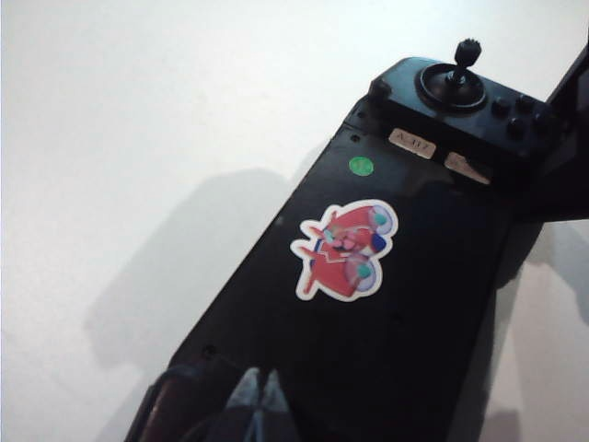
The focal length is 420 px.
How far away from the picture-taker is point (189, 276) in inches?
6.35

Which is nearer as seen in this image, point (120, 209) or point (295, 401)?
point (295, 401)

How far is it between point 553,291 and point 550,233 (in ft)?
0.103

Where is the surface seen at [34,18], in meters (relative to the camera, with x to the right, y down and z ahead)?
(-0.135, -0.103, 0.210)

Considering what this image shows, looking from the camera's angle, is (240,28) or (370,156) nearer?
(370,156)

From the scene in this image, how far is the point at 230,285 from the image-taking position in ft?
0.453

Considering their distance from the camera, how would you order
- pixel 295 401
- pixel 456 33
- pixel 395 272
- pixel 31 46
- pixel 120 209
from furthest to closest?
pixel 456 33
pixel 31 46
pixel 120 209
pixel 395 272
pixel 295 401

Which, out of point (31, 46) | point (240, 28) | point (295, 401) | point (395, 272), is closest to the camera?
point (295, 401)

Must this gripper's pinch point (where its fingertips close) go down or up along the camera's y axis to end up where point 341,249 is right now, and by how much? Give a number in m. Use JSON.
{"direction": "up", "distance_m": 0.028}

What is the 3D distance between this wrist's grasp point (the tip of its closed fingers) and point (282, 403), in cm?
1.3

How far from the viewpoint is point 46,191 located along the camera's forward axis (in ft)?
0.549

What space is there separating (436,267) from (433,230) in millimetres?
15

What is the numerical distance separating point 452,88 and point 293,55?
0.094 metres

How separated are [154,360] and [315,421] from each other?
0.062m

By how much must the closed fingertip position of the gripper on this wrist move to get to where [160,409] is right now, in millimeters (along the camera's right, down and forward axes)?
(-27, 10, 13)

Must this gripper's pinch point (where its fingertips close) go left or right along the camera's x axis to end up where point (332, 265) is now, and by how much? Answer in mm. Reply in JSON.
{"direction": "right", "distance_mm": 20}

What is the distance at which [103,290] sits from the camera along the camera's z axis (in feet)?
0.502

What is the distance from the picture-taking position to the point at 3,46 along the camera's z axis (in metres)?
0.198

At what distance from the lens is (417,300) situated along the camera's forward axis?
139mm

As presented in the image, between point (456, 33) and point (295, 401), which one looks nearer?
point (295, 401)

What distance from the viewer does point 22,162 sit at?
171mm

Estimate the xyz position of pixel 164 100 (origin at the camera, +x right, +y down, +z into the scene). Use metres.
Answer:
(-0.066, -0.058, 0.201)

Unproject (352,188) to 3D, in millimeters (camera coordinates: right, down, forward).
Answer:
(20, -13, 163)

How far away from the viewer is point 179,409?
0.108 meters

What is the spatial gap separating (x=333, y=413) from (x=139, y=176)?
12.3cm

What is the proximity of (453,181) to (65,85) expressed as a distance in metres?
0.178

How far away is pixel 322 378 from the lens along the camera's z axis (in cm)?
12.2
